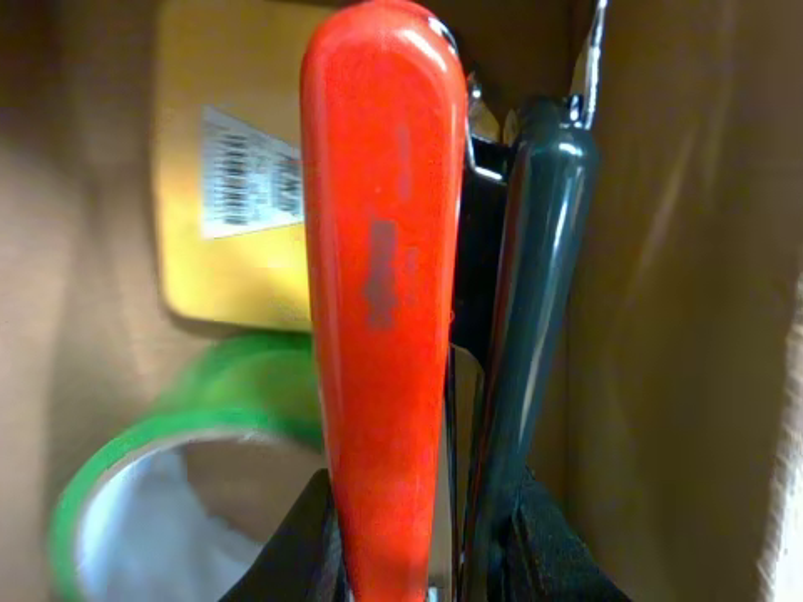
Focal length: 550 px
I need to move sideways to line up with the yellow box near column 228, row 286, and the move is 0.05 m to the left.
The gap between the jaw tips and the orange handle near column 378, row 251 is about 0.06 m.
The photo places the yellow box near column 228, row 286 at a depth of 0.14 m.
